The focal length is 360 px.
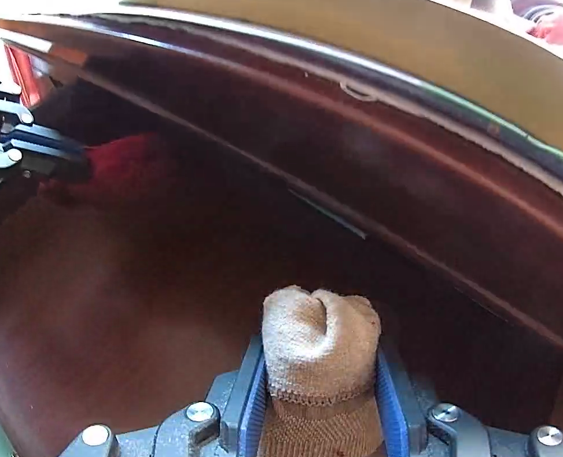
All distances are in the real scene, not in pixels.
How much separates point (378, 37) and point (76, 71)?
7.92 inches

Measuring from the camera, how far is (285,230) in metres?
0.257

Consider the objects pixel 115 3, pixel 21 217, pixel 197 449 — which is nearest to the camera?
pixel 197 449

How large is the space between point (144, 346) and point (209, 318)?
4.4cm

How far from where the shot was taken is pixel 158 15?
0.140 metres

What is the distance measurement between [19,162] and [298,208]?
213 mm

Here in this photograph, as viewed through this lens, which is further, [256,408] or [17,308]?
[17,308]

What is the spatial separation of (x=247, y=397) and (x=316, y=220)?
18.8 centimetres

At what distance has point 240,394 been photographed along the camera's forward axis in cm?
8.5

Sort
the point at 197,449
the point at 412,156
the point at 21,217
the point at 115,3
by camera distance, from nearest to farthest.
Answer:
1. the point at 197,449
2. the point at 412,156
3. the point at 115,3
4. the point at 21,217

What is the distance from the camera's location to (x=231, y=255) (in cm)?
24.2

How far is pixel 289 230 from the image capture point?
0.843ft

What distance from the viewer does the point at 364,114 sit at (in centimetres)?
9.8

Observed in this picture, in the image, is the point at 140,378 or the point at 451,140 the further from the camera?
the point at 140,378

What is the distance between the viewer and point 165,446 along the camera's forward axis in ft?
0.210

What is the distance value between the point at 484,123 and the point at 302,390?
91 mm

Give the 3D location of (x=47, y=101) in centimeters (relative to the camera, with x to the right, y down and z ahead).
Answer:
(-22.1, -12.1, 26.6)

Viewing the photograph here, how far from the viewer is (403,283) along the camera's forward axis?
22.8 cm

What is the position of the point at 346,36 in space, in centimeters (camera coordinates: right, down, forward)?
(2.1, -6.9, 11.2)

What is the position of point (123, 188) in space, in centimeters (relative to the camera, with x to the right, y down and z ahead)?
(-13.1, -3.4, 27.4)

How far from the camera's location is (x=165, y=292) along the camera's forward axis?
0.719 feet

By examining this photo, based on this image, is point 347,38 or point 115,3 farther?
point 115,3

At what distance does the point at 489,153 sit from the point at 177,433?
0.344 feet
